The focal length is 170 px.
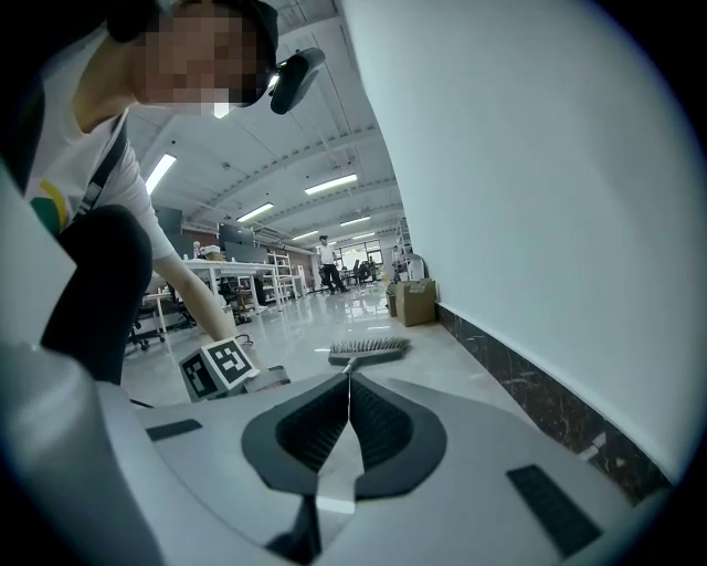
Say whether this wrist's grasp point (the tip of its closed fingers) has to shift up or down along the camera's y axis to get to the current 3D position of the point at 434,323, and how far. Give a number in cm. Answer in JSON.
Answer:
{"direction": "down", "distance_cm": 15.6}

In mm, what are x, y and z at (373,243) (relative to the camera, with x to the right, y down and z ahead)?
(664, -1314, 5071)

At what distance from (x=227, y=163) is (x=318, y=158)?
1.897m

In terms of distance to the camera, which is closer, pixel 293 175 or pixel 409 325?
pixel 409 325

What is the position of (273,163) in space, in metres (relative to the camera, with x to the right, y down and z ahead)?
(-1.661, -2.581, 2.838)

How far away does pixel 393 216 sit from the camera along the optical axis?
485.2cm

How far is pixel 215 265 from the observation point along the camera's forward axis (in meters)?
1.594

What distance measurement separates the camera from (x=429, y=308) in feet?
2.915

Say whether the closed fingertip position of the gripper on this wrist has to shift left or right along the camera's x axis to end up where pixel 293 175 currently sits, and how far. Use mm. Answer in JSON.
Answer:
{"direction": "left", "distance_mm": 1398}

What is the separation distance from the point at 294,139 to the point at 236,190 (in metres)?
1.851

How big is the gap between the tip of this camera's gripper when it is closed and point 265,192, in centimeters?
501.4

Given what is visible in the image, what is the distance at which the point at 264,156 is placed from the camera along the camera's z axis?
2.575m

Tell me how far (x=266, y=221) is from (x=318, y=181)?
7.953 ft

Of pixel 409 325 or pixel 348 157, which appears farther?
pixel 348 157

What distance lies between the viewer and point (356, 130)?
245.7cm

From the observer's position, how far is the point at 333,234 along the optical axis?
16.939ft

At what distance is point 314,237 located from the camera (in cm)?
527.4

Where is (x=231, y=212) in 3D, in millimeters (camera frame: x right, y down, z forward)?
(-3621, -2189, 4106)

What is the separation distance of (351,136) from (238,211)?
3853mm

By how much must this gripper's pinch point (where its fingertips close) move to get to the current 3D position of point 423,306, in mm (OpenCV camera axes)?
(404, 64, 780)

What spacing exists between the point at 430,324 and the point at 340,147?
3433mm

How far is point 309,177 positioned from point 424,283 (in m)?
4.144

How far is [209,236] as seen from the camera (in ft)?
13.306

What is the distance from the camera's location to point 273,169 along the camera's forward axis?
2.898 metres

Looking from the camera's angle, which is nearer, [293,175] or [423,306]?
[423,306]
